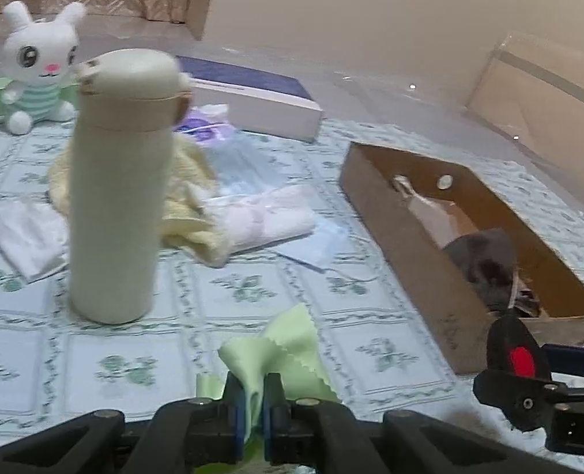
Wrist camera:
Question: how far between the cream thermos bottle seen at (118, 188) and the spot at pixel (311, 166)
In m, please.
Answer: 0.407 meters

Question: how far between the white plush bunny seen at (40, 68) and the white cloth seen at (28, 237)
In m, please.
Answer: 0.300 meters

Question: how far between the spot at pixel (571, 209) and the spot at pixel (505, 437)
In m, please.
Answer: 0.948 meters

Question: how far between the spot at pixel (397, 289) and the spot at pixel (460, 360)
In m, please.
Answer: 0.107 meters

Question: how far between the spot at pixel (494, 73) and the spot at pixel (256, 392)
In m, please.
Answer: 1.974 meters

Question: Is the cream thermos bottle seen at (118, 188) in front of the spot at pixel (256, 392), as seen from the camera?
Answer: no

